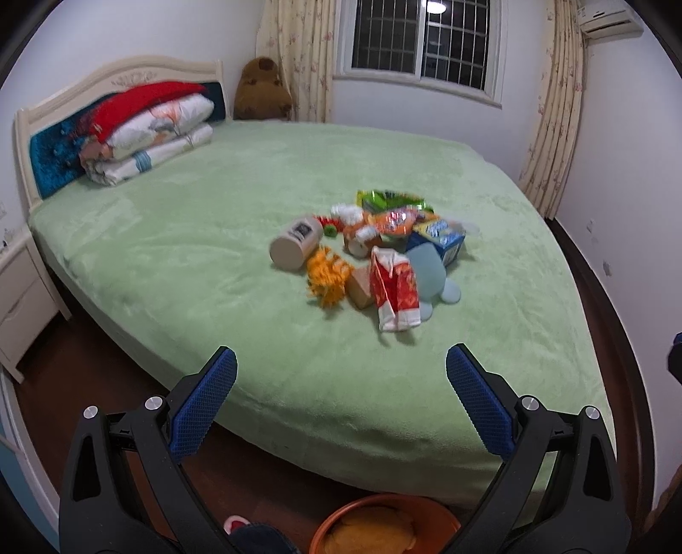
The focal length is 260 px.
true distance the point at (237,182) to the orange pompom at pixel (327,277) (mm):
501
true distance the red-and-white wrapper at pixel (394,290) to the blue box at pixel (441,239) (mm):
119
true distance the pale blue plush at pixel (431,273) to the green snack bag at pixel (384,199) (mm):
208
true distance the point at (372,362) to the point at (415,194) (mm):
474
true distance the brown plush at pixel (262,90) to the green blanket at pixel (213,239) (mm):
2246
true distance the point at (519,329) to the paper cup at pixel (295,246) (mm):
288
